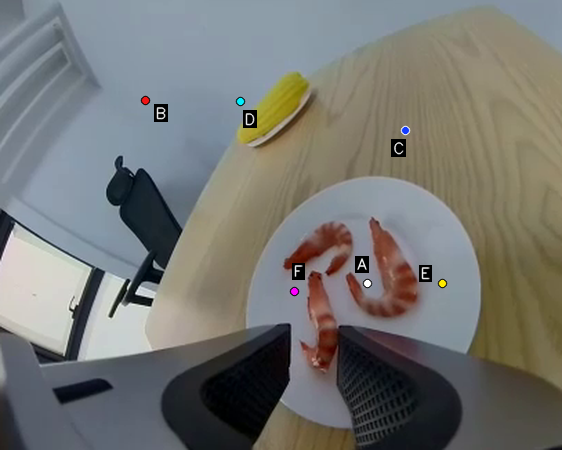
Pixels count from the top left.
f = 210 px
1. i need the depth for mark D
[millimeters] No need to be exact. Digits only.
949
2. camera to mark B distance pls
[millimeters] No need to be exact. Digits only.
1160
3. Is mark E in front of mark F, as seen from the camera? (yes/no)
Yes
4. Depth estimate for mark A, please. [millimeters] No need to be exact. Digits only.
115
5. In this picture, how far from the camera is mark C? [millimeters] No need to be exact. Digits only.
153
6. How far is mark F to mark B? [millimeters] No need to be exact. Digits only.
1602
